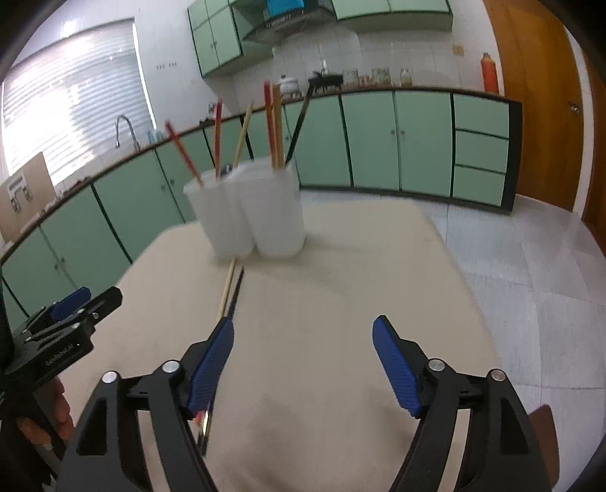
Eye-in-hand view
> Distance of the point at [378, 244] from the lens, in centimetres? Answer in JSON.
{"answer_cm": 30.3}
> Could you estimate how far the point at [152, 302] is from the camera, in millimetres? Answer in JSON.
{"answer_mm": 294}
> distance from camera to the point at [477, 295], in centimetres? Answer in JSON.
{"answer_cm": 75.3}
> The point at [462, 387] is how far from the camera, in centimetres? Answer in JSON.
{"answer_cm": 6.0}
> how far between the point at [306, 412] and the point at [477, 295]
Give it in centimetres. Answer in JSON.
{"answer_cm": 93.6}
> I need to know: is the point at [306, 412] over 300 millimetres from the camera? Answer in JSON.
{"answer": false}
